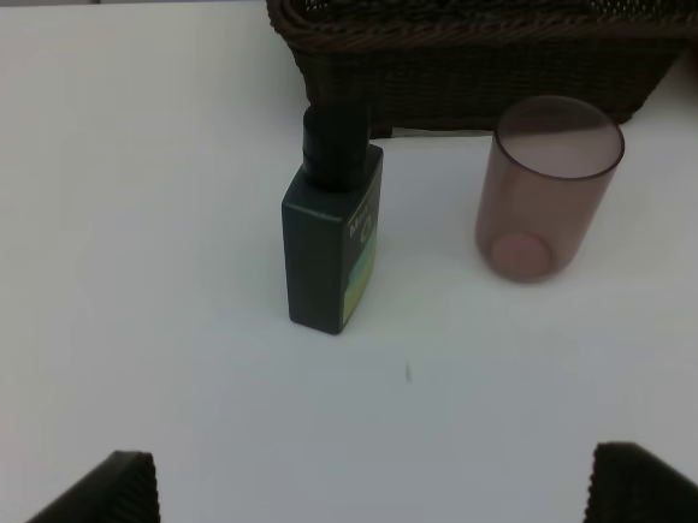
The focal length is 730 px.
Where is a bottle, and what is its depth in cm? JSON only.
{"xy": [331, 197], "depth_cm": 34.6}
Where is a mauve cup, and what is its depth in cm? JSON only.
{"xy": [556, 147], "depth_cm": 41.5}
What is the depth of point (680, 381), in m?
0.411
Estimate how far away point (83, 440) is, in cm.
37.9
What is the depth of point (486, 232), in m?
0.440
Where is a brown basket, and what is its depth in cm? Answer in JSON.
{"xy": [436, 65], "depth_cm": 47.0}
